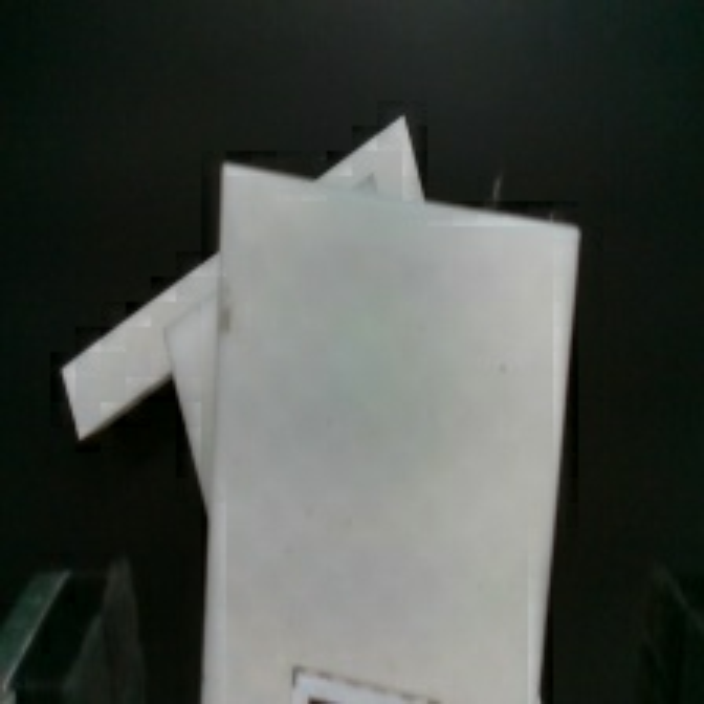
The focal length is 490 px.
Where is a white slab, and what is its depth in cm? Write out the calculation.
Position in the image: (391, 375)
Edges: (217, 434), (556, 448)
Apparent size = sqrt((556 - 217)^2 + (448 - 434)^2) = 339 px
Actual size ≈ 5.7 cm
Depth = focal length * actual size / apparent size = 490 * 5.7 / 339 = 8.2 cm
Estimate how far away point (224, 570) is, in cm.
8.6
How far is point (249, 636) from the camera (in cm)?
8.7
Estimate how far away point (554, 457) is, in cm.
8.4
